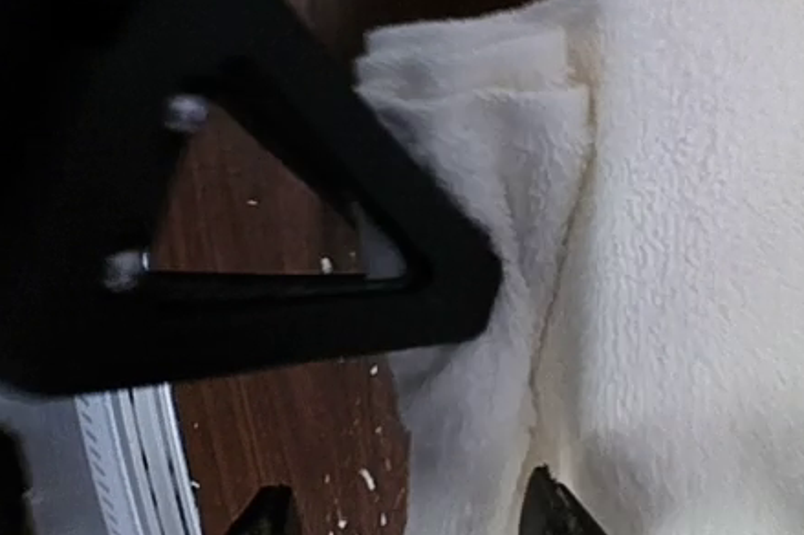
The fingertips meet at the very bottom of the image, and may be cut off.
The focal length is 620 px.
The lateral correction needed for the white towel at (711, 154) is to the right.
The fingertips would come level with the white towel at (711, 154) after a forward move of 2.4 cm.
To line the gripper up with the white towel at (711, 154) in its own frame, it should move 4.9 cm right and 5.4 cm up.
